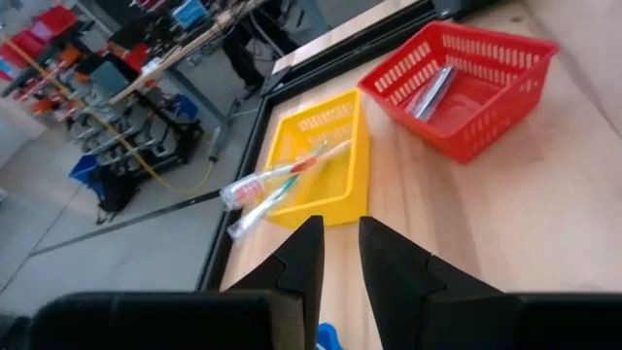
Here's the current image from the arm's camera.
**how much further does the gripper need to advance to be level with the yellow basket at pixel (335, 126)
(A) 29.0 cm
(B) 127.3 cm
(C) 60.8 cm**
A

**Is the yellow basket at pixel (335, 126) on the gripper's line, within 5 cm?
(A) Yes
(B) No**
A

